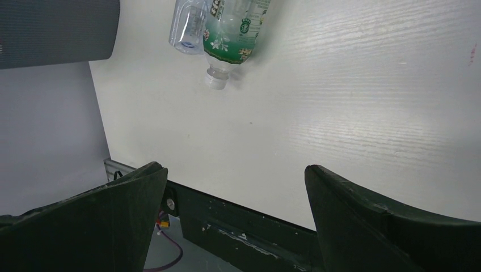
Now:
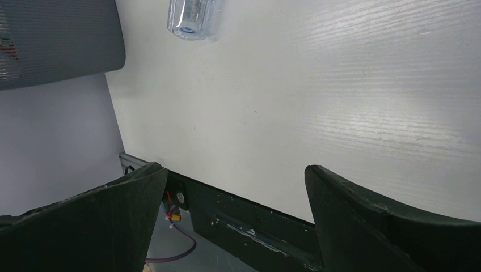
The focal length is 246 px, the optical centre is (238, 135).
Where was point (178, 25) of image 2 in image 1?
[180, 40]
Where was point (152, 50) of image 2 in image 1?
[147, 59]
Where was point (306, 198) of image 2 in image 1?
[297, 203]
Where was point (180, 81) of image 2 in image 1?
[176, 91]
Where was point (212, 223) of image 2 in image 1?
[204, 229]
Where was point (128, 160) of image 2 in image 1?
[114, 167]
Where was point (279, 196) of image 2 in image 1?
[271, 202]
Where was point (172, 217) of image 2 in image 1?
[161, 224]
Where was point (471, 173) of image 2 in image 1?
[438, 180]
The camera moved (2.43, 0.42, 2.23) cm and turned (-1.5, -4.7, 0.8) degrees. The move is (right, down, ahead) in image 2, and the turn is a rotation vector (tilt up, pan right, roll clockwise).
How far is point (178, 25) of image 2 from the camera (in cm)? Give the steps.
Match in image 1: (180, 40)
Lens distortion: small
Corrected for the turn = (180, 40) rotated by (1.5, 4.7, -0.8) degrees = (199, 35)
Disparity in x = 199 - 178 = 21 px
Pixels from centre = 199 - 238 = -39 px
Depth = (focal length · move right - pixels from centre · move ahead) / disparity = (246 · 2.43 - (-39) · 2.23) / 21 = (597.78 - (-86.97)) / 21 = 684.75 / 21 = 32.6 cm
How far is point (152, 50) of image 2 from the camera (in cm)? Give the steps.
Match in image 1: (147, 59)
Lens distortion: small
Corrected for the turn = (147, 59) rotated by (1.5, 4.7, -0.8) degrees = (168, 55)
Disparity in x = 168 - 152 = 16 px
Pixels from centre = 168 - 238 = -70 px
Depth = (focal length · move right - pixels from centre · move ahead) / disparity = (246 · 2.43 - (-70) · 2.23) / 16 = (597.78 - (-156.1)) / 16 = 753.88 / 16 = 47.1 cm
